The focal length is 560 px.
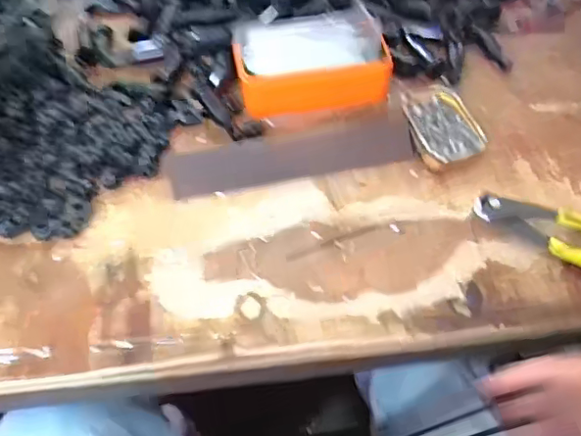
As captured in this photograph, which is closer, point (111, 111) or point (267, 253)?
point (267, 253)

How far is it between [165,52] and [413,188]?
298 millimetres

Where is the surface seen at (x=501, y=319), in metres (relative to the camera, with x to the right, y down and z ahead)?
(0.166, 0.080, 0.421)

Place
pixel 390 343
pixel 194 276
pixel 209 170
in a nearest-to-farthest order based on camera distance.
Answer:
1. pixel 390 343
2. pixel 194 276
3. pixel 209 170

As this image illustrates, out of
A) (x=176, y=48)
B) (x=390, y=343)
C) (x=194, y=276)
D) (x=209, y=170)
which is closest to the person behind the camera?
(x=390, y=343)

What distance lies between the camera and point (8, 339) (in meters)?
0.434

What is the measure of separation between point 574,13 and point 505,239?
384mm

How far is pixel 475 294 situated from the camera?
43.6 cm

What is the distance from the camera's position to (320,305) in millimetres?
436

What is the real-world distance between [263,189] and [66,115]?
20.0cm

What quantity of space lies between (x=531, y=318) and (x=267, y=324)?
207mm

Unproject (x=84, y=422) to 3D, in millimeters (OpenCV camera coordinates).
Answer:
(-161, 163, 464)

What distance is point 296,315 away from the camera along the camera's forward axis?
43.0cm

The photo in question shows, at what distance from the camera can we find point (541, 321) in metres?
0.419

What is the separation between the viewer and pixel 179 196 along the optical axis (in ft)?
1.664

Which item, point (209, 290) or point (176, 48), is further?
point (176, 48)

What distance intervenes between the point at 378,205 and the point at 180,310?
19.0 cm

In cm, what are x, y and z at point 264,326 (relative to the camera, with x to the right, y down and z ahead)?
(-1.9, 8.3, 42.6)

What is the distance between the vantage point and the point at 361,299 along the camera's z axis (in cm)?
44.0

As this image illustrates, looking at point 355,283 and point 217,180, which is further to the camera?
point 217,180

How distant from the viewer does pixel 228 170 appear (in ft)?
1.761

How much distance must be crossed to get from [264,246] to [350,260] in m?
0.073

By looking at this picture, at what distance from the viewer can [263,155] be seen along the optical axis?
54.6 centimetres
